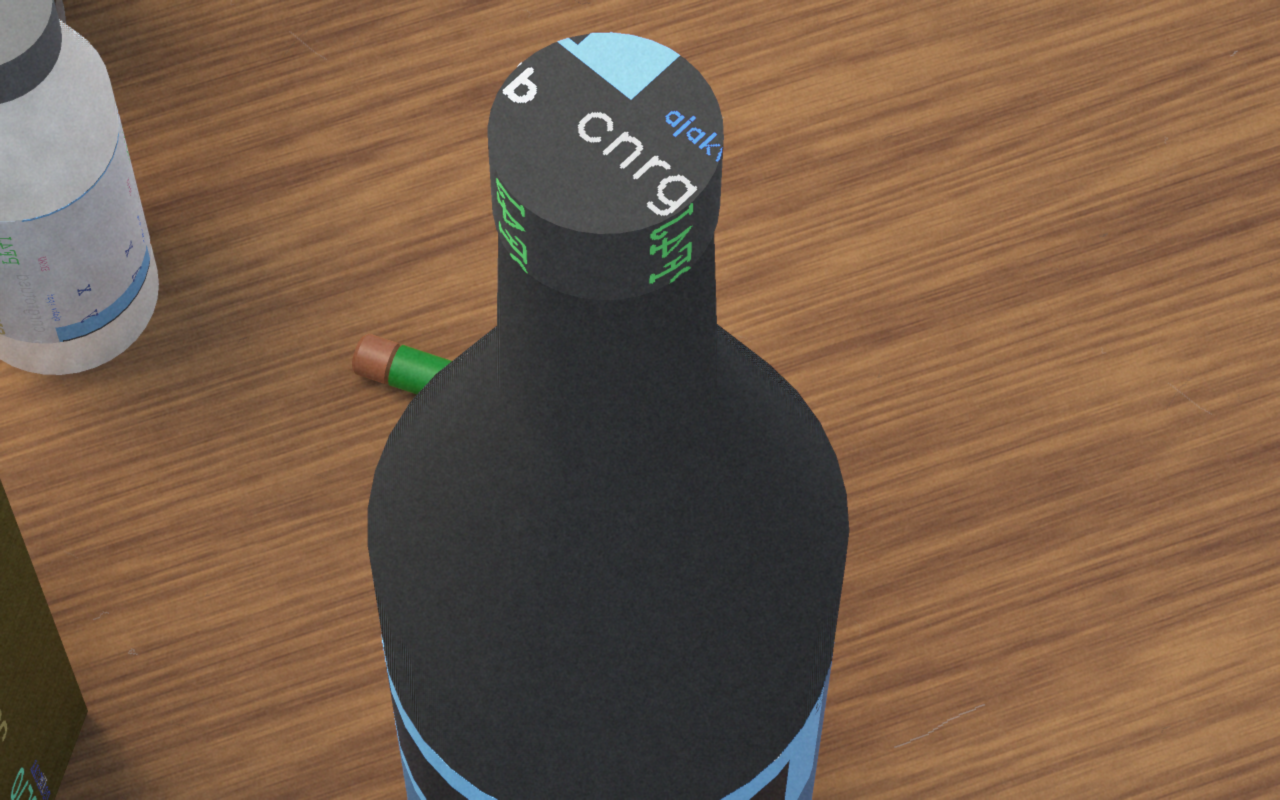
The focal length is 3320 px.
The bottle at pixel column 607, row 480 has a depth from the camera of 47.2 centimetres.
The spot at pixel column 37, row 53 lies at roughly 65.2 centimetres from the camera.
The spot at pixel column 549, row 175 appears at a camera distance of 41.8 centimetres.
Along the camera's viewing axis, the spot at pixel column 755, row 41 is 78.6 centimetres out.
The distance from the camera to the spot at pixel column 553, row 298 comes out to 43.4 centimetres.
The camera sees the spot at pixel column 1005, row 516 at a depth of 72.9 centimetres.
